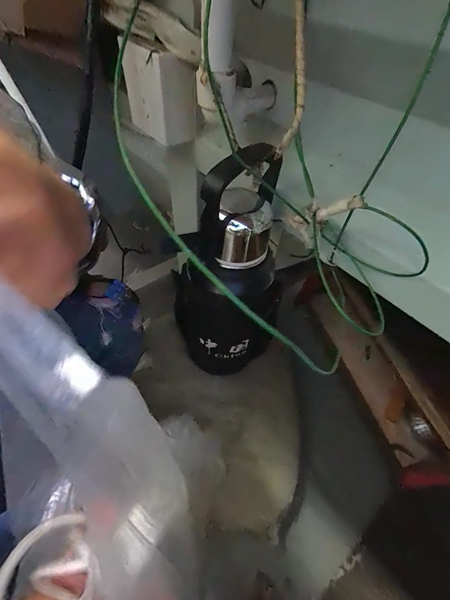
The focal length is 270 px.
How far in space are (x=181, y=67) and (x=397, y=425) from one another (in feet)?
2.208

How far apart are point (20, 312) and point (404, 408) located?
64.6 centimetres

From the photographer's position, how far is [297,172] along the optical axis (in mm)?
258

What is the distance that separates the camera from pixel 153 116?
325mm

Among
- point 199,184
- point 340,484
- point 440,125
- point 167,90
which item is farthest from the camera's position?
point 340,484

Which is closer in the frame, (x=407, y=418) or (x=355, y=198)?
(x=355, y=198)

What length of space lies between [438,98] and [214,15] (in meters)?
0.168

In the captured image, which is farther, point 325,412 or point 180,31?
point 325,412

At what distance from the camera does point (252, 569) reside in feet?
1.403

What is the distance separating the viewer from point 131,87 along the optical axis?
33.4 centimetres

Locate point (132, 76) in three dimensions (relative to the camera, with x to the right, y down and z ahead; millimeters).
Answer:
(-108, -262, 320)

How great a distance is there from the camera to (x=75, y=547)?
0.587ft

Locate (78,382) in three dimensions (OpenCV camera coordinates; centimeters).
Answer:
(-5.6, 3.2, 10.4)

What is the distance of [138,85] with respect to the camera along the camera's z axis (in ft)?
1.041

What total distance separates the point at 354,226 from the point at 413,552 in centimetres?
56.5

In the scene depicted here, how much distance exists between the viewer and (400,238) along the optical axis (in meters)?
0.218

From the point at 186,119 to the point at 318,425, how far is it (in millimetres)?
558

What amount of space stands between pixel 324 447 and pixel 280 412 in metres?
0.137

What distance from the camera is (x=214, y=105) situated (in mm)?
229

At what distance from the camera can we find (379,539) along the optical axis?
454mm

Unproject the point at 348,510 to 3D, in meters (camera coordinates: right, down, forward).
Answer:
(0.226, 0.385, 0.477)

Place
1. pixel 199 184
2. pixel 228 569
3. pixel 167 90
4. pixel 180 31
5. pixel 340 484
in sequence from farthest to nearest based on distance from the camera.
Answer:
pixel 340 484 > pixel 228 569 > pixel 199 184 > pixel 167 90 > pixel 180 31

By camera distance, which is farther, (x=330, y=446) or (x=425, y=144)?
(x=330, y=446)
